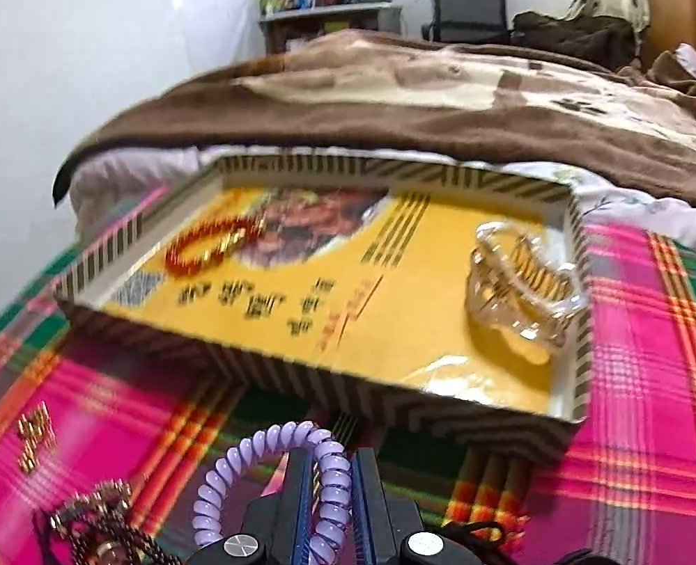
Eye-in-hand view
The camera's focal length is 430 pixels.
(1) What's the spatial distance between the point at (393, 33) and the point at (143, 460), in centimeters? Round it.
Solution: 261 centimeters
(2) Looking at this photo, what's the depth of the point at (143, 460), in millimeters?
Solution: 178 millimeters
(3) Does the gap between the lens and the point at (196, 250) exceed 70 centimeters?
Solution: no
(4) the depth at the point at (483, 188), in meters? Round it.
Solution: 0.33 meters
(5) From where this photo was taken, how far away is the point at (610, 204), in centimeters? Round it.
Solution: 45 centimeters
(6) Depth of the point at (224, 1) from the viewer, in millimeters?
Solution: 1864 millimeters
